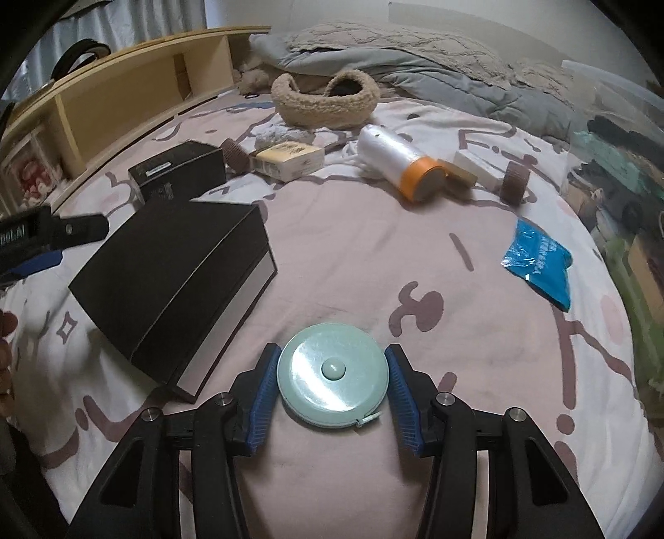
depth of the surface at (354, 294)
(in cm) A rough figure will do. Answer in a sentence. The depth is 14 cm.
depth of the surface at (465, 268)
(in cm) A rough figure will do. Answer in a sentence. The depth is 15 cm.
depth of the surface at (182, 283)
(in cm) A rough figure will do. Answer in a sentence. The depth is 9 cm.
